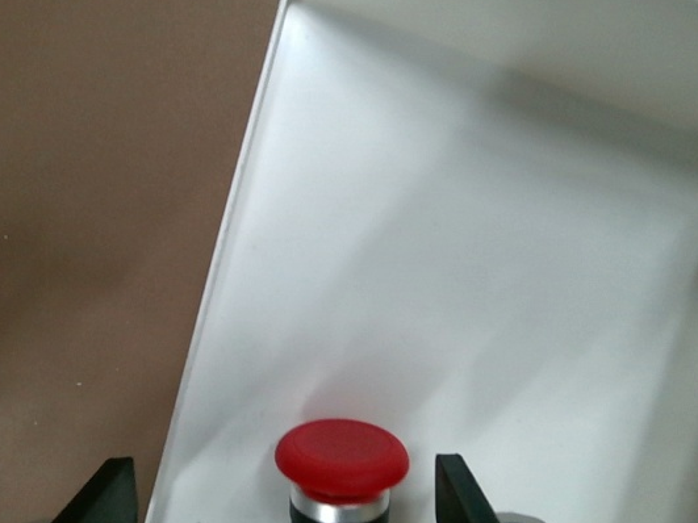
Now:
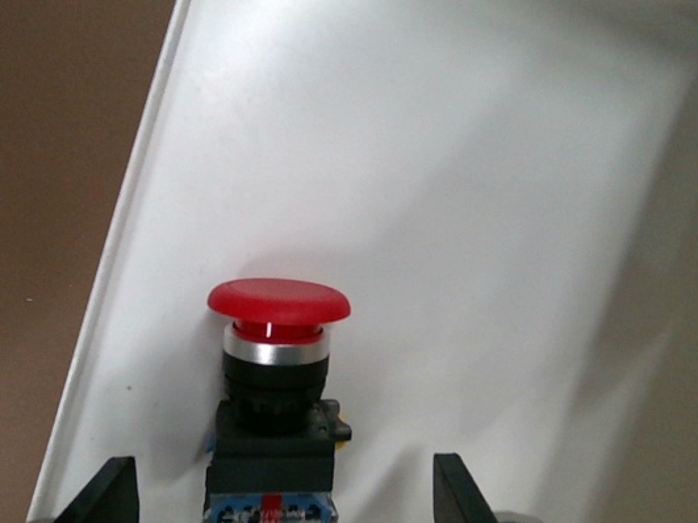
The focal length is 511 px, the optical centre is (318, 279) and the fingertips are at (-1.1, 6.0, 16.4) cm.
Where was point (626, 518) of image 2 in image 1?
out of view
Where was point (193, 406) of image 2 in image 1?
out of view
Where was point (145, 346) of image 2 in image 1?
[212, 485]
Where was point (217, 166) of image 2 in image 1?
[271, 316]
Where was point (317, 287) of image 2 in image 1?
[376, 435]
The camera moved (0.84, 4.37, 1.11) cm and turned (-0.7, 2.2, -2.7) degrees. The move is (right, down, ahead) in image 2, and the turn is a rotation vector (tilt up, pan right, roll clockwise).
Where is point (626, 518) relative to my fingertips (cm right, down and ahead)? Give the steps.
In image 1: out of view, so can't triangulate
Depth ~ 19.4 cm
Right of the camera ~ 11.9 cm
Down from the camera ~ 9.2 cm
Offset = (right, down, depth) - fingertips = (11.9, 9.2, 19.4) - (-1.1, 6.0, 16.4) = (13.0, 3.2, 3.0) cm
Is that point where the fingertips would close? no
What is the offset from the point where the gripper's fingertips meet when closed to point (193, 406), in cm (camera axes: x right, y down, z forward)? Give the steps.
In image 1: out of view, so can't triangulate
Depth ~ 16.0 cm
Right of the camera = (x - centre x) * depth / focal length = (193 - 318) * 16.0 / 511 = -3.9 cm
Down from the camera = (y - centre y) * depth / focal length = (406 - 279) * 16.0 / 511 = 4.0 cm
Offset = (right, down, depth) - fingertips = (-3.9, 4.0, 16.0) - (-1.1, 6.0, 16.4) = (-2.8, -2.0, -0.4) cm
Is that point where the fingertips would close? no
